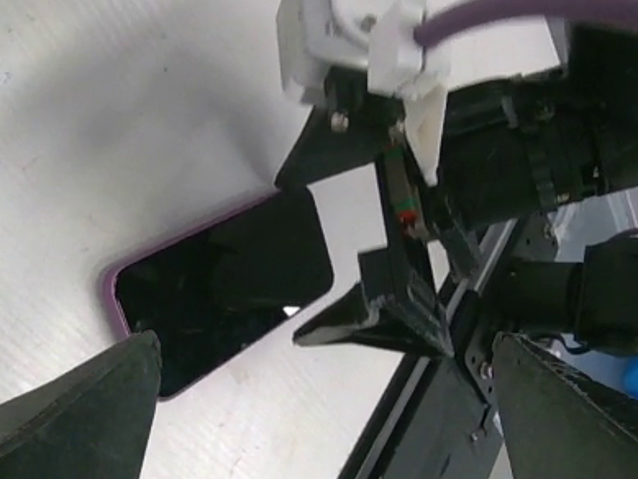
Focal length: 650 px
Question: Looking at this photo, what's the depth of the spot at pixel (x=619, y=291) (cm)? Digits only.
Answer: 47.1

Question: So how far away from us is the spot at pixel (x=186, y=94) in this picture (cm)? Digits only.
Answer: 33.3

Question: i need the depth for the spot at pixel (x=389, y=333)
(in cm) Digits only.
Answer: 29.1

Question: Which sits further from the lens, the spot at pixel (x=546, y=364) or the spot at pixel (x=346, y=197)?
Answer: spot at pixel (x=346, y=197)

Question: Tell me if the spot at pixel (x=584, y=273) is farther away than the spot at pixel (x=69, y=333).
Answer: Yes

